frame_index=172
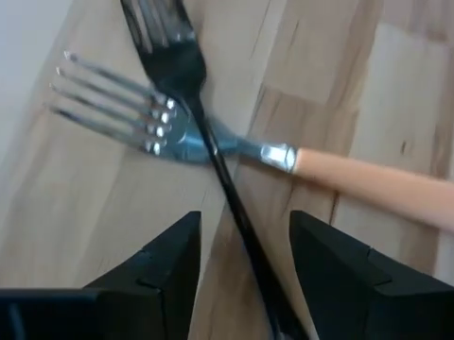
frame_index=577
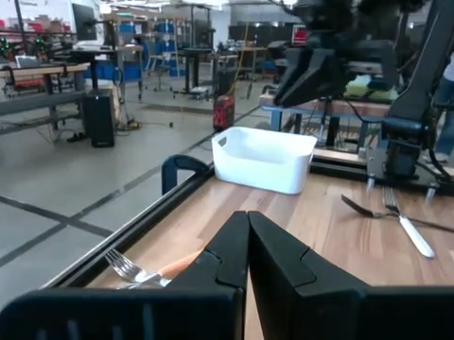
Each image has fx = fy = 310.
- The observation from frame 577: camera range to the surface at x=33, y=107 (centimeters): 333.6
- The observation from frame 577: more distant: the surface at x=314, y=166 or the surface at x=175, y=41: surface at x=175, y=41
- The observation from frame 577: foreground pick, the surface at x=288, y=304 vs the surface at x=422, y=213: surface at x=288, y=304
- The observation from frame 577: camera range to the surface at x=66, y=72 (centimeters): 324.7
